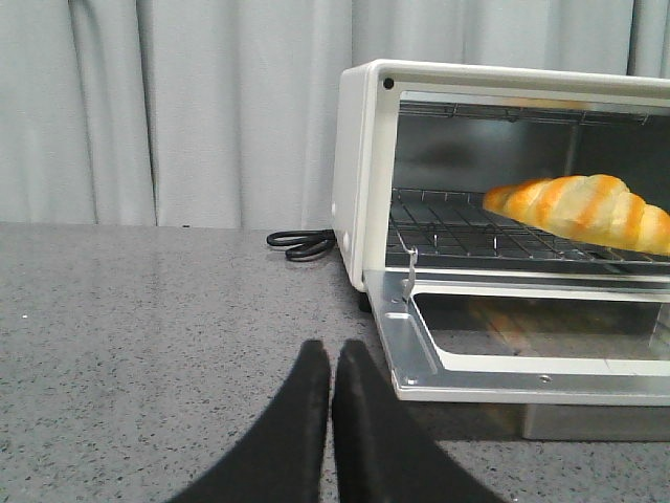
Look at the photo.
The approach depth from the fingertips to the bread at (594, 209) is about 0.282 m.
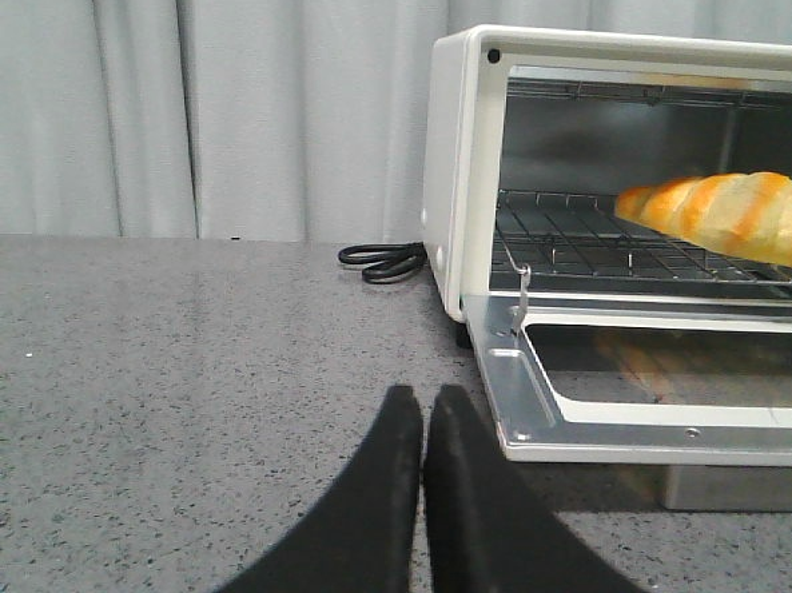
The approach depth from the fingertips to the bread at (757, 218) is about 0.281 m.
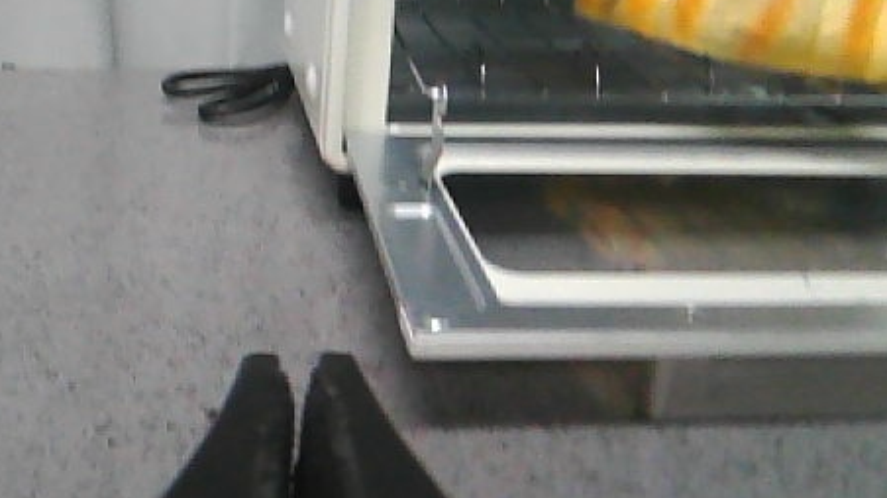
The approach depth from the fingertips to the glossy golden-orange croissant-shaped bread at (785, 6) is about 0.287 m.
